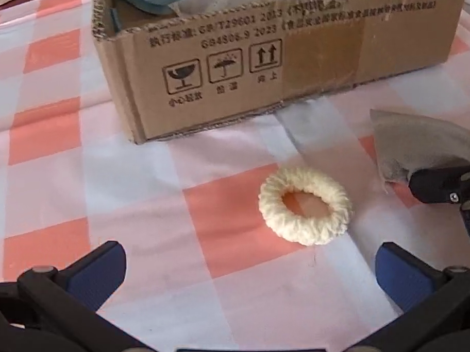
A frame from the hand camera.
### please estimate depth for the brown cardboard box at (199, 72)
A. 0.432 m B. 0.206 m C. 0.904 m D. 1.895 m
B. 0.206 m

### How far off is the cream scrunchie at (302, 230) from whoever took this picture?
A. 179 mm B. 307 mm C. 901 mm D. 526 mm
A. 179 mm

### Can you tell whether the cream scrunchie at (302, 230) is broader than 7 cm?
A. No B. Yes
A. No

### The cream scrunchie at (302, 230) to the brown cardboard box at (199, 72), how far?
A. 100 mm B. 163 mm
A. 100 mm

